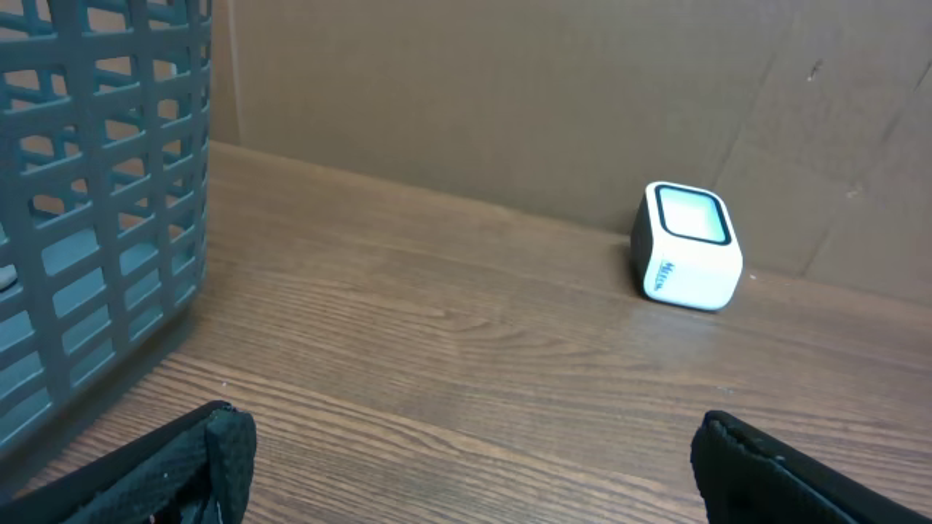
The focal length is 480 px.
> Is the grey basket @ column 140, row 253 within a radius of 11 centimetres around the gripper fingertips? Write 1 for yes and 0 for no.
0
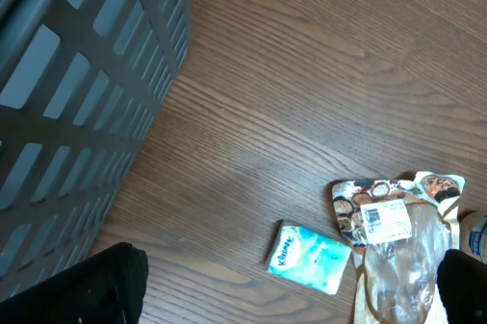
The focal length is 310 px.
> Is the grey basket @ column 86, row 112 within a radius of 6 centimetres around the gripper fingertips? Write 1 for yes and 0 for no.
0
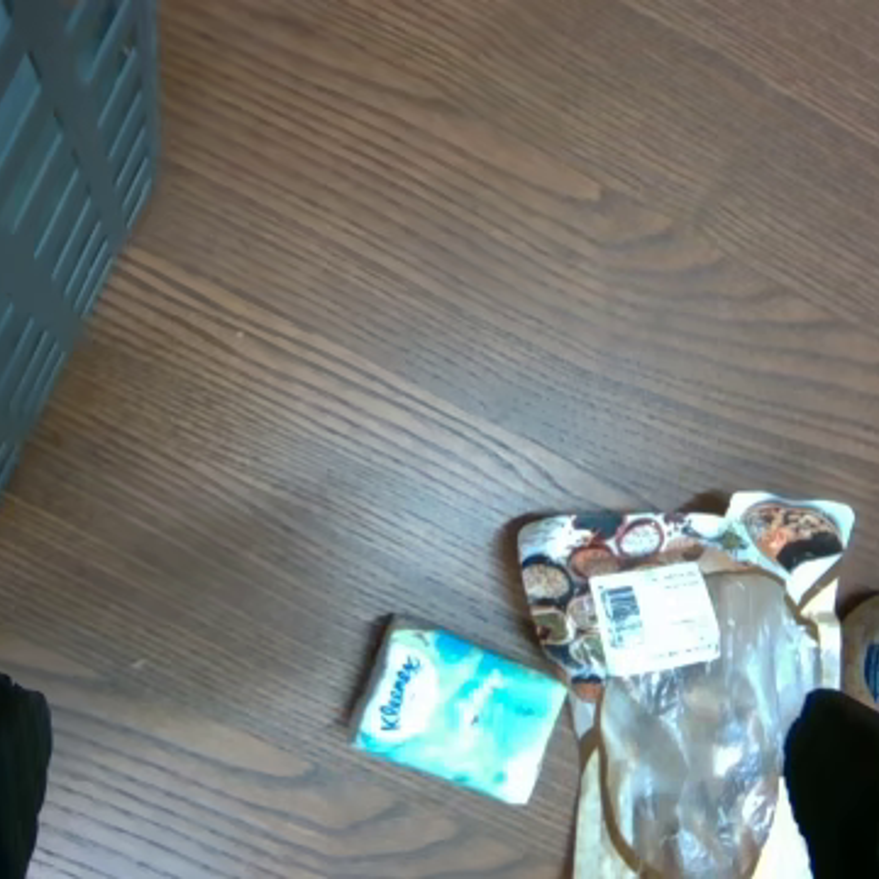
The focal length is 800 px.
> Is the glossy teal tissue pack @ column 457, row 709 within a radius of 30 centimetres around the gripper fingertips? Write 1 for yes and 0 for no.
1
